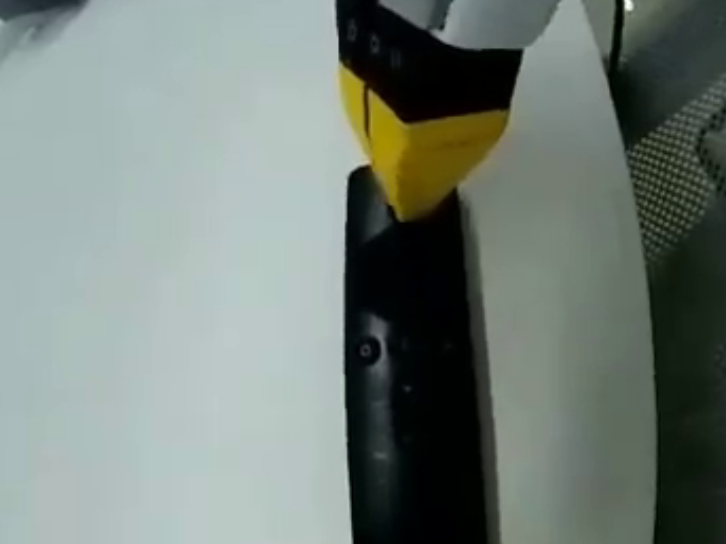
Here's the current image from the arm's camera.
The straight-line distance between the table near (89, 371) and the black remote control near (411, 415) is 0.136 m.
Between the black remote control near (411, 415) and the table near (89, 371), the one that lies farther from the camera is the table.
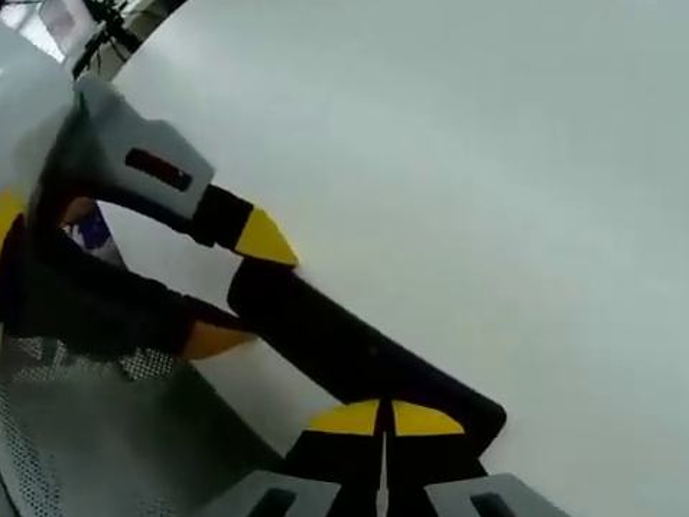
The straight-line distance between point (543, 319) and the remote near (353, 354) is 0.095 m.
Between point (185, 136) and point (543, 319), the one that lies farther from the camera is point (185, 136).
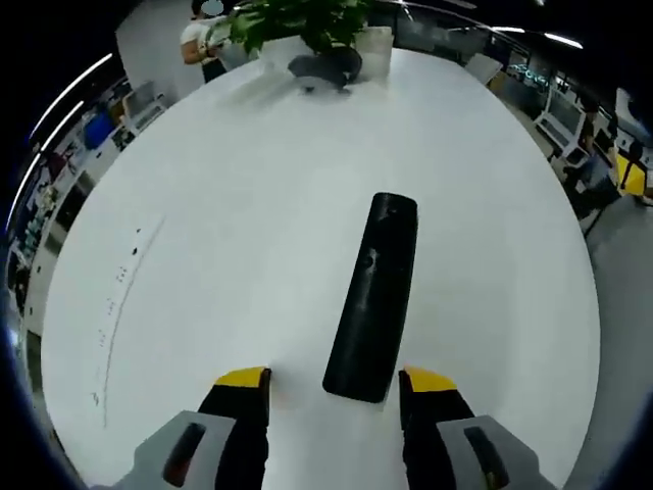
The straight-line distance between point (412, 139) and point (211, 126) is 0.355 m.
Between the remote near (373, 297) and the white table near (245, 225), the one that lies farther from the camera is the white table.
